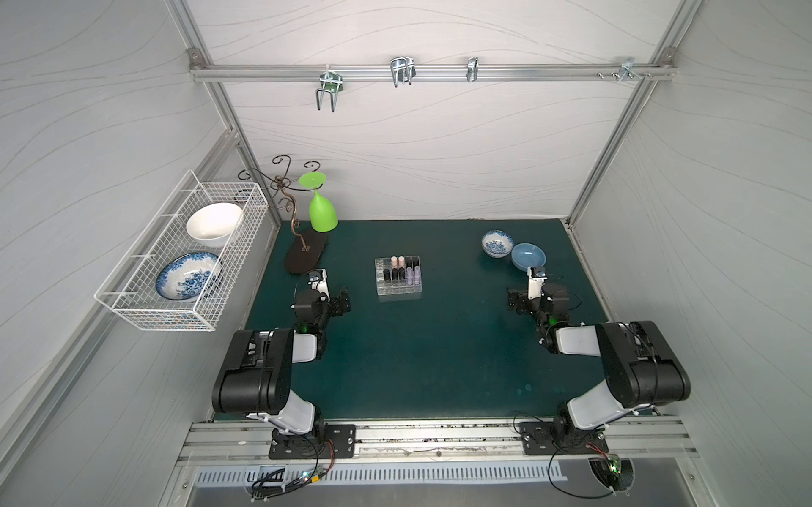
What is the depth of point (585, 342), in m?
0.604
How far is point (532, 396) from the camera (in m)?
0.826
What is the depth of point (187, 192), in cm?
74.0
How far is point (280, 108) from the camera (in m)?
0.923
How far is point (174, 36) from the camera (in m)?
0.742
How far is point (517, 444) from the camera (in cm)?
75.4
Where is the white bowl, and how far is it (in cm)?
(214, 229), 71.9 cm
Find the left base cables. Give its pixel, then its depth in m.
(260, 492), 0.683 m
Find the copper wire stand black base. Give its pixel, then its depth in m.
(301, 257), 1.104 m
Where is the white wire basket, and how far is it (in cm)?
(182, 268), 65.4 cm
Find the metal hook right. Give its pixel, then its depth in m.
(626, 70), 0.787 m
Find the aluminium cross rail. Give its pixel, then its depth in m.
(424, 72), 0.807 m
